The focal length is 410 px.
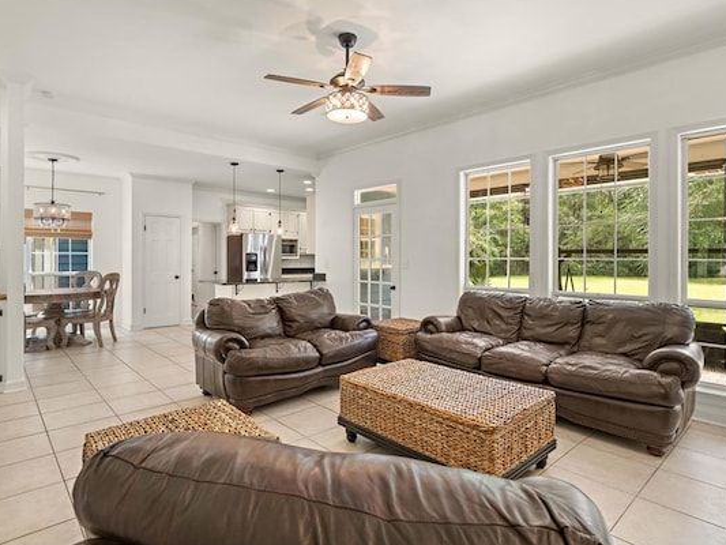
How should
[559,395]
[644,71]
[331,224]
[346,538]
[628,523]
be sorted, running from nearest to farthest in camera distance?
[346,538]
[628,523]
[559,395]
[644,71]
[331,224]

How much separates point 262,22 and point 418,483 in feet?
10.7

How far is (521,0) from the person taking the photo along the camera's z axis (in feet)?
8.87

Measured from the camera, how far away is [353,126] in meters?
5.36

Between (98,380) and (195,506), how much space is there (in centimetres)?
432

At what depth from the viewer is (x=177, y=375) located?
14.4ft

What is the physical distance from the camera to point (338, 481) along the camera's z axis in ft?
2.19

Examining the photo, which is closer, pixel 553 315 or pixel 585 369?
pixel 585 369

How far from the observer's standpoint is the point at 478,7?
9.07ft

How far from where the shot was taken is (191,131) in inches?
210

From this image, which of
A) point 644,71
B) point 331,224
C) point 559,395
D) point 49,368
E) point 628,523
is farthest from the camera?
point 331,224

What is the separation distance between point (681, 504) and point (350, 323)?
2881 millimetres

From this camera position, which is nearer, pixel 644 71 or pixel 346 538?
pixel 346 538

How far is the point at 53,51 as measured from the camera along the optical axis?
11.0ft

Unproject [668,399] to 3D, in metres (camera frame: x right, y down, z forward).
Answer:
(1.94, 0.81, 2.58)

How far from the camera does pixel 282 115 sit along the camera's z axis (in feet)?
15.9

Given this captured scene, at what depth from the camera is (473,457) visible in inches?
82.2

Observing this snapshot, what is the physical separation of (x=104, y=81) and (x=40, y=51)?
575mm

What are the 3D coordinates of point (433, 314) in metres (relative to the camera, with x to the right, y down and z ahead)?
(0.90, 0.53, 5.17)

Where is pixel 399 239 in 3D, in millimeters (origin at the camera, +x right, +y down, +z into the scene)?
(507, -459, 5591)

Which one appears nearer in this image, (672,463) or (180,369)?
(672,463)

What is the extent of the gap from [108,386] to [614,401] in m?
4.38

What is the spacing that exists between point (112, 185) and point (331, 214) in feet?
13.4
